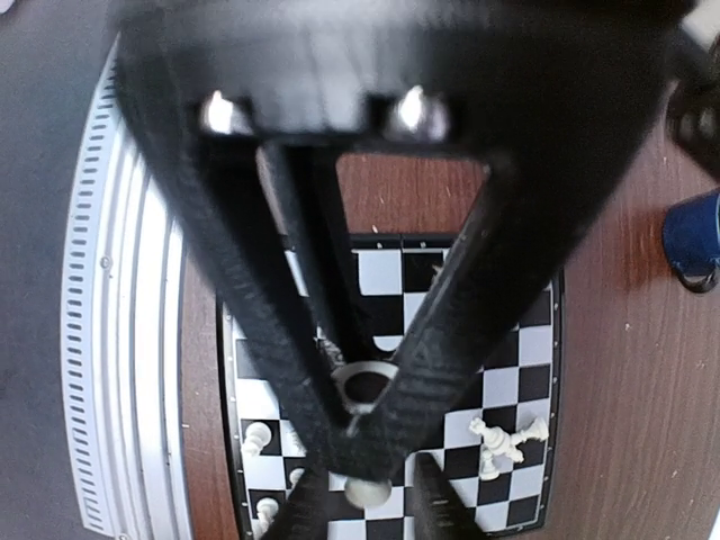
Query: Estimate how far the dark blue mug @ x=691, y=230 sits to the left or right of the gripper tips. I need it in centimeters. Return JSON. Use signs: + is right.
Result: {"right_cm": 31.4}
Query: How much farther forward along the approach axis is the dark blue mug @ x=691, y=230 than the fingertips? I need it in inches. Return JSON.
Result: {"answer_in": 8.1}
